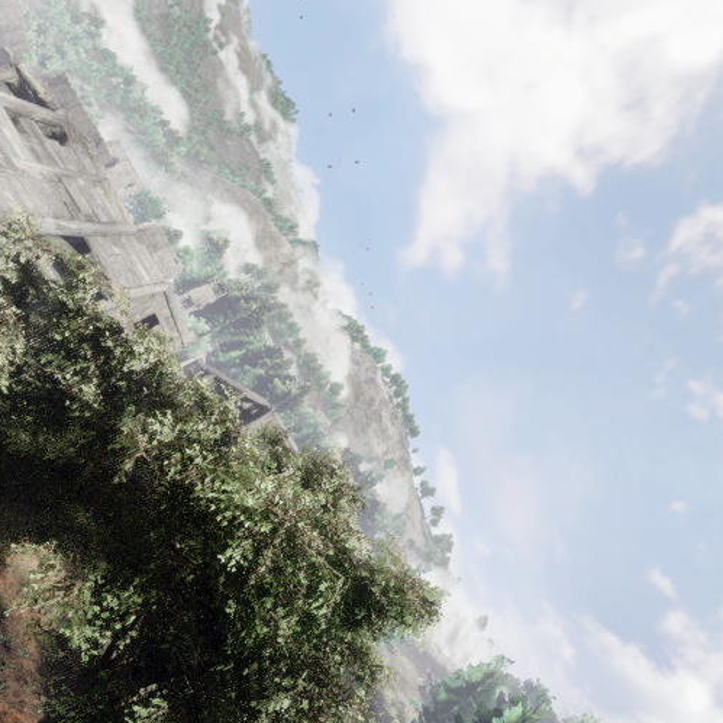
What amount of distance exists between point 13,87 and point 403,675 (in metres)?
76.9

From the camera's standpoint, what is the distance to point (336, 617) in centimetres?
707

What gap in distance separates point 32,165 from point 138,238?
467 centimetres

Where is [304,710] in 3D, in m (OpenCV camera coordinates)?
(-0.75, 4.83, 6.29)

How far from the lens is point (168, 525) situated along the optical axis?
7.55 meters

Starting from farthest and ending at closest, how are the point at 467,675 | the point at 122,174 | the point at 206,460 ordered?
the point at 122,174 > the point at 467,675 > the point at 206,460

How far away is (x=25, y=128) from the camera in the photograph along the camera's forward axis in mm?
17080

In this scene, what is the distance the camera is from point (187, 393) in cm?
1183

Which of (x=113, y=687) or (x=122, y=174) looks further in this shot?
(x=122, y=174)

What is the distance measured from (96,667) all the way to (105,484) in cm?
311

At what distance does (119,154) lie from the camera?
256 feet

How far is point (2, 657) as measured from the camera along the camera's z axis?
11313 mm

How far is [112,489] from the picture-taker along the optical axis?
9614mm

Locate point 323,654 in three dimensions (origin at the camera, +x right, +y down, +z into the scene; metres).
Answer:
(-0.63, 5.19, 8.08)

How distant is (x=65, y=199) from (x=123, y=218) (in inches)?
103

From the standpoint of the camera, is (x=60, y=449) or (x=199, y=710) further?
(x=60, y=449)

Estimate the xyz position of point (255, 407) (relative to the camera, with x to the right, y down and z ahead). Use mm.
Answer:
(-9411, 4376, 43136)

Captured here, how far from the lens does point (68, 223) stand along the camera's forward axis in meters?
16.2

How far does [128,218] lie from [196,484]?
51.5ft

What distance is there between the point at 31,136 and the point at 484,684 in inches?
1843

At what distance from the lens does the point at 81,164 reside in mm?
18884

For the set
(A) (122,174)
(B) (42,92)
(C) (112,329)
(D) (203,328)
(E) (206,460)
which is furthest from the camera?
(A) (122,174)
